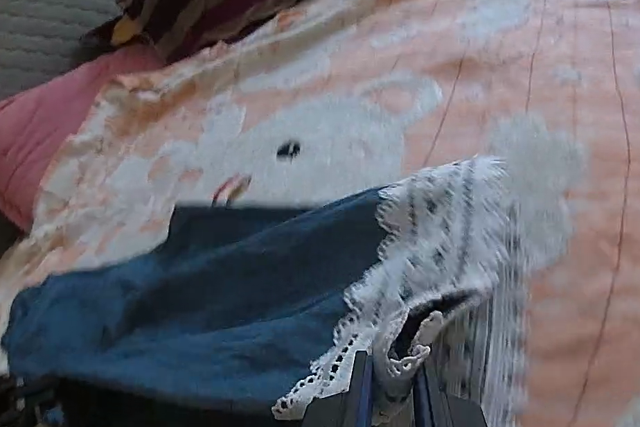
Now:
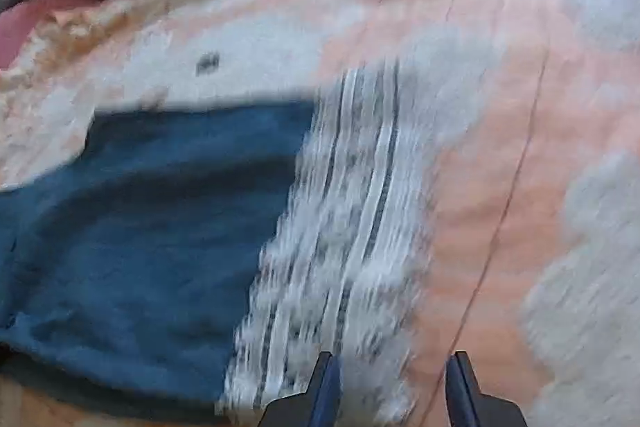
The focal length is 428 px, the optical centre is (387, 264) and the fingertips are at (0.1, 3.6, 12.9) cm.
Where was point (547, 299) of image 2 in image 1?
out of view
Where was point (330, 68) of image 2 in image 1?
[414, 168]
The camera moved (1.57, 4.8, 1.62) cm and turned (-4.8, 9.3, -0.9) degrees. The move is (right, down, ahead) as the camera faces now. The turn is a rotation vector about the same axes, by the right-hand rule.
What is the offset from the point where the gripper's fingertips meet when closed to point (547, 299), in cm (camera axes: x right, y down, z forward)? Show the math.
In image 1: out of view, so can't triangulate
Depth ≈ 15.6 cm
Right of the camera ≈ 6.2 cm
Down from the camera ≈ 1.3 cm
Offset = (right, down, depth) − fingertips = (6.2, 1.3, 15.6) − (0.1, 3.6, 12.9) = (6.1, -2.3, 2.7) cm
Between the fingers? no
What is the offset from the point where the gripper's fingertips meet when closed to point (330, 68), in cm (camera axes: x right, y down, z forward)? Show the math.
In image 1: (414, 168)
Lens distortion: too large to triangulate
Depth ≈ 30.2 cm
Right of the camera ≈ -4.4 cm
Down from the camera ≈ -15.0 cm
Offset = (right, down, depth) − fingertips = (-4.4, -15.0, 30.2) − (0.1, 3.6, 12.9) = (-4.5, -18.6, 17.3) cm
Between the fingers? no
